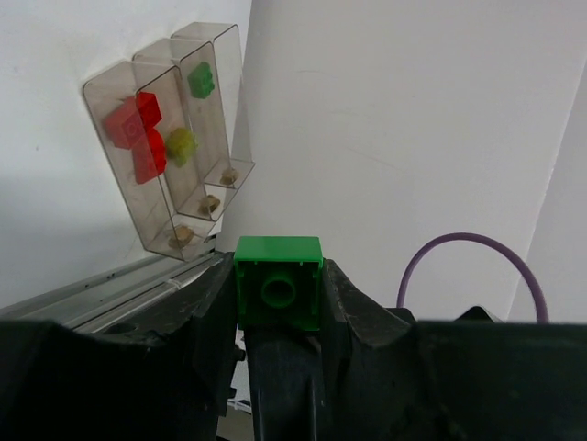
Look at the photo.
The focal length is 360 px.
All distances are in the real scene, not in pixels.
What is the distance between the spot at (105, 62) and the spot at (82, 246), measured point to point?
About 7.4 in.
For this image, determine the depth of the spot at (82, 246).
About 14.7 in.
Give the depth of the spot at (192, 367) relative to the camera.
About 3.1 in.
How far from the camera would you say the spot at (105, 62) is?
About 14.0 in.
For this image, determine the depth of the spot at (513, 302).
About 25.1 in.
I need the actual distance from the spot at (189, 394) to the spot at (456, 347), not the on-screen one.
About 2.5 in.
